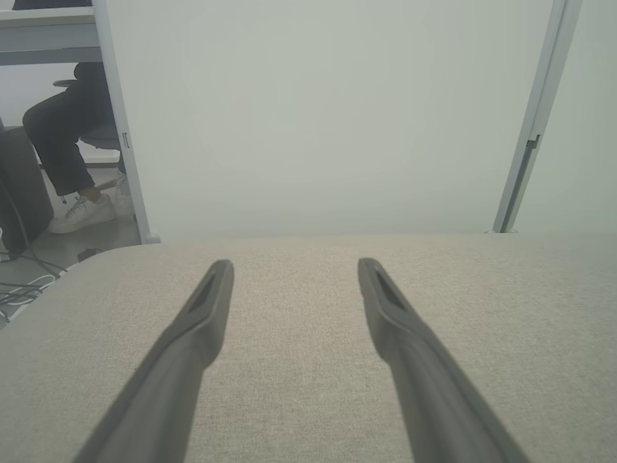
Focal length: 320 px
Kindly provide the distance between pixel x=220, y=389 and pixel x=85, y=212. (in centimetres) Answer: approx. 179.1 centimetres
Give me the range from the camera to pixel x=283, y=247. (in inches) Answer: approx. 19.6 inches
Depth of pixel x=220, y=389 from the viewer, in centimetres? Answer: approx. 25.7 centimetres
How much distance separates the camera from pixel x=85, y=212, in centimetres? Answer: approx. 163.5 centimetres
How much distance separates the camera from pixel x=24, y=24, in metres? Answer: approx. 0.669 metres
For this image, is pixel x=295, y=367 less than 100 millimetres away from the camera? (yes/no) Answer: no
